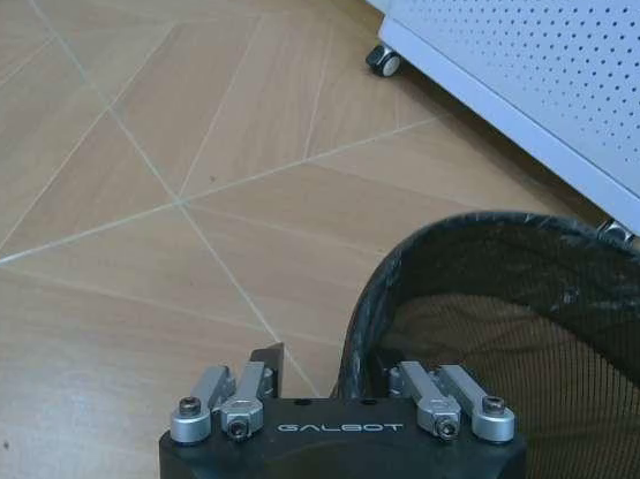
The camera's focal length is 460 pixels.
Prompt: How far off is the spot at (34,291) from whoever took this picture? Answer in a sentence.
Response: It's roughly 0.422 meters from the lens.

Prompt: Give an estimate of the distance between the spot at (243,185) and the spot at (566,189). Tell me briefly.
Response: Approximately 0.541 meters.

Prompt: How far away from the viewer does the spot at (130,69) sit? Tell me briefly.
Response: 0.698 meters.

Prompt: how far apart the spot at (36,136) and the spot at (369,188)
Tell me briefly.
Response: Looks like 0.441 meters.

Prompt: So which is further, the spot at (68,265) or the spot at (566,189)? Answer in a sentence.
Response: That's the spot at (566,189).

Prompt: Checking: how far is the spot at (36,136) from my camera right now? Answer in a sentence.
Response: The depth is 0.557 meters.

